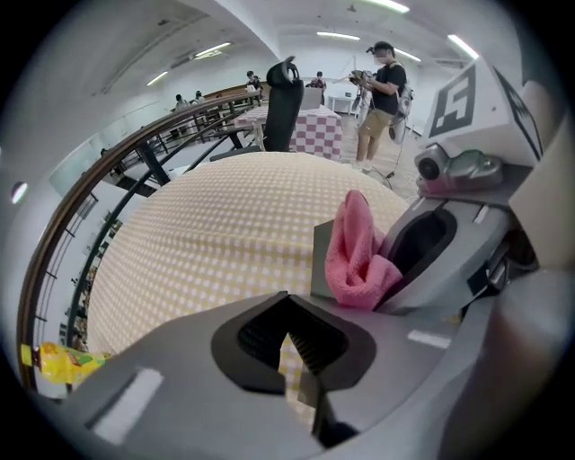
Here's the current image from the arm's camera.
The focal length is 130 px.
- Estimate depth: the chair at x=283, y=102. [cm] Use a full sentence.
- The distance between the camera and the chair at x=283, y=102 comes out to 62.4 centimeters.
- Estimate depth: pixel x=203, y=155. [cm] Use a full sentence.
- The distance between the camera and pixel x=203, y=155 comes out to 101.4 centimeters.
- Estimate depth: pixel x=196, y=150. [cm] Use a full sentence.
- The distance between the camera and pixel x=196, y=150 comes out to 308.9 centimeters.
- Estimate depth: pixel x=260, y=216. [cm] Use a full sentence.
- The distance between the camera and pixel x=260, y=216 comes out to 28.3 centimeters.
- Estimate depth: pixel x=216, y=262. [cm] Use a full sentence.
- The distance between the camera and pixel x=216, y=262 comes out to 22.9 centimeters.
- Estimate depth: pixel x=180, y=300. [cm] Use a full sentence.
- The distance between the camera and pixel x=180, y=300 comes out to 19.0 centimeters.
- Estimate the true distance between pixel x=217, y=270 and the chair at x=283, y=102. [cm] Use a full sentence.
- In the real scene, pixel x=217, y=270 and the chair at x=283, y=102 are separated by 91.1 centimeters, point to point.
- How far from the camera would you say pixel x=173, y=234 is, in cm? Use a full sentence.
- The distance from the camera to pixel x=173, y=234 is 27.1 centimeters.
